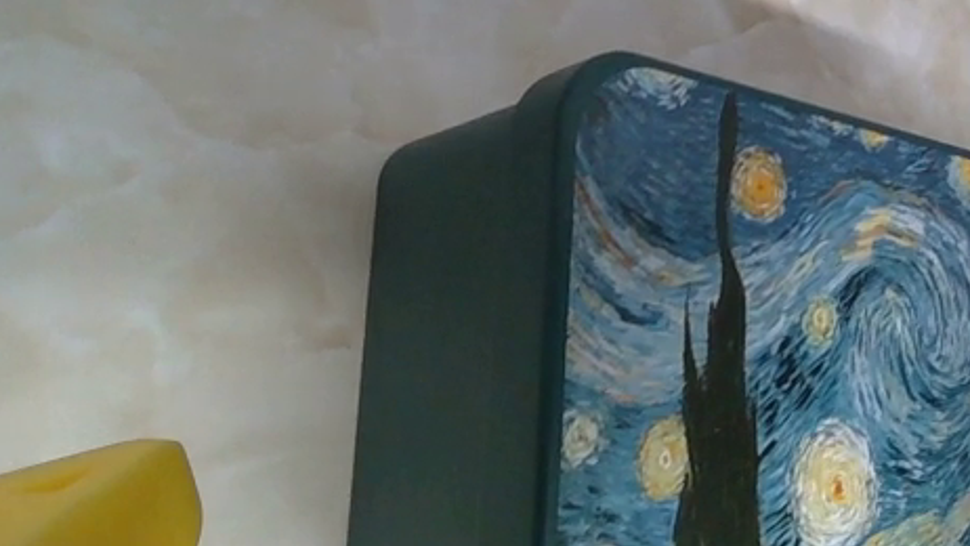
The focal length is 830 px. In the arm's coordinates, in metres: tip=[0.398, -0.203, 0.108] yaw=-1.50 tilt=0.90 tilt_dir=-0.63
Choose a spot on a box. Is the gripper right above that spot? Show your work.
Box: pixel (828, 389)
Going straight down, the gripper lands at: (502, 465)
Error right in the picture ≈ 0.062 m
Error up in the picture ≈ 0.009 m
Picture right, in the arm's axes = (cos(yaw), sin(yaw)) = (cos(-1.50), sin(-1.50)) = (0.071, -0.997)
Picture up, in the arm's axes = (-sin(yaw), cos(yaw)) = (0.997, 0.071)
Move = error right × picture right + error up × picture up = 0.062 × (0.071, -0.997) + 0.009 × (0.997, 0.071) = (0.013, -0.061) m
Goal = tip + move = (0.398, -0.203) + (0.013, -0.061) = (0.411, -0.264) m
Distance to move = √(0.013² + (-0.061)²) = 0.062 m
Lined up (within 0.02 m)? 0.062 ≥ 0.02, so no
